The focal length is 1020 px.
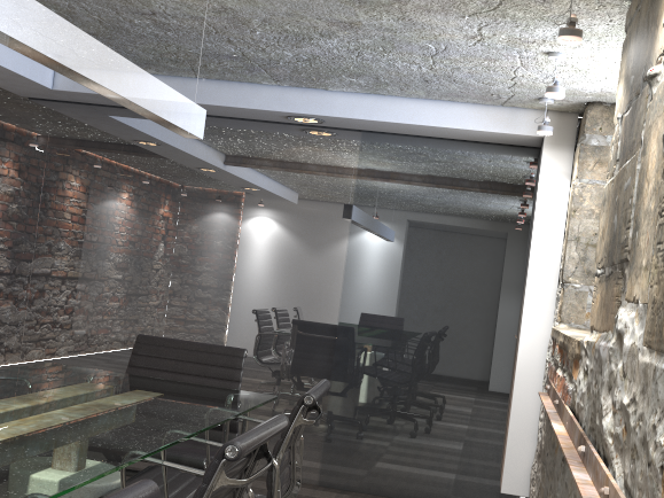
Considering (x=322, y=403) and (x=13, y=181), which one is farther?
(x=13, y=181)

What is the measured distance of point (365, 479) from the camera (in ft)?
18.5

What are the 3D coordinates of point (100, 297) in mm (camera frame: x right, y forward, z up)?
(-1365, 5968, -287)

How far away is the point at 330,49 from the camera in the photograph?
4.43m

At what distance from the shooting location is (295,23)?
13.3ft

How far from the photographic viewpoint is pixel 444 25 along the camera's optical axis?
380 cm

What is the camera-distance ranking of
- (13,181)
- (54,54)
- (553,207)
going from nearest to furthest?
1. (54,54)
2. (553,207)
3. (13,181)

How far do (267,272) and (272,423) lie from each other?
3.60m

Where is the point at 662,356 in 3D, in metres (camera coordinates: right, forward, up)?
(0.57, 1.75, -0.18)

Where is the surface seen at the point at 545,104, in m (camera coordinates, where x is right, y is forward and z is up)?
(1.03, 4.92, 0.69)

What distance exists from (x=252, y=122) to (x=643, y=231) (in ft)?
12.9

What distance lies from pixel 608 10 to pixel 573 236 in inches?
64.8

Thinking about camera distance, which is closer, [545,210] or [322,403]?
[545,210]

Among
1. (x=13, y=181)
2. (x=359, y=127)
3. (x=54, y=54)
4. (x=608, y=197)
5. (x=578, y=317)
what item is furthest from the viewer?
(x=13, y=181)

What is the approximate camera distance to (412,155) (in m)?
5.68

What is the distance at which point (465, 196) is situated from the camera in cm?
563

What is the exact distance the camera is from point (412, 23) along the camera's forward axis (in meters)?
3.83

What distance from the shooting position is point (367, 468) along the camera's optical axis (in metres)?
5.64

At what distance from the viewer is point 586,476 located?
2327 mm

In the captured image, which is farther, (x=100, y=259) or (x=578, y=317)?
(x=100, y=259)

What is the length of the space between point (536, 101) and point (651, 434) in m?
3.50

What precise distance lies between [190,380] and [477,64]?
1.80m

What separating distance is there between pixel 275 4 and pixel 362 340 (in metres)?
2.40
